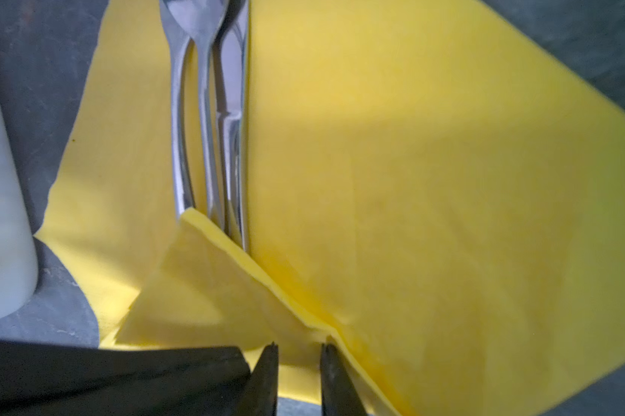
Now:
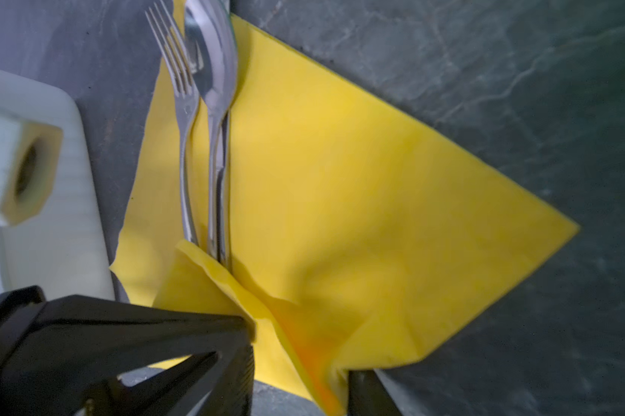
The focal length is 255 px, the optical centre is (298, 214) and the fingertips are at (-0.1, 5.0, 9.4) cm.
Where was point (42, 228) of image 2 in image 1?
out of view
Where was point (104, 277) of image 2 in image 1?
[19, 232]
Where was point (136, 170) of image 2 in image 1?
[82, 88]
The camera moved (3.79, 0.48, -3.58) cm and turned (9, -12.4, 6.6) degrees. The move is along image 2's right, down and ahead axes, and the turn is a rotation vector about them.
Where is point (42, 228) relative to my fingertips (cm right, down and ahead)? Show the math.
Same point in image 1: out of view, so can't triangulate
Depth ≈ 19.7 cm
Right of the camera = (x − centre x) × depth ÷ focal length = (42 − 298) × 19.7 ÷ 255 = -19.8 cm
Down from the camera = (y − centre y) × depth ÷ focal length = (228 − 214) × 19.7 ÷ 255 = 1.1 cm
Offset = (right, down, depth) − fingertips = (-19.8, 1.1, 19.7) − (-0.1, 5.0, 9.4) = (-19.7, -3.9, 10.3) cm
Between the fingers? no
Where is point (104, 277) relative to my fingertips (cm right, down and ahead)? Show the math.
Same point in image 1: (19, 232)
Lens distortion: small
With the camera's turn undone = (19, 232) rotated by (-9, 12.4, -6.6) degrees = (118, 291)
Disparity in x = 118 − 104 = 14 px
Pixels from centre = 118 − 298 = -180 px
Depth = (focal length × move right − pixels from centre × move ahead) ÷ disparity = (255 × 3.79 − (-180) × (-3.58)) ÷ 14 = (966.45 − 644.4) ÷ 14 = 322.05 ÷ 14 = 23.0 cm
Right of the camera ≈ -17.5 cm
Down from the camera ≈ 5.3 cm
Offset = (right, down, depth) − fingertips = (-17.5, 5.3, 23.0) − (-0.1, 5.0, 9.4) = (-17.4, 0.3, 13.6) cm
Between the fingers? no
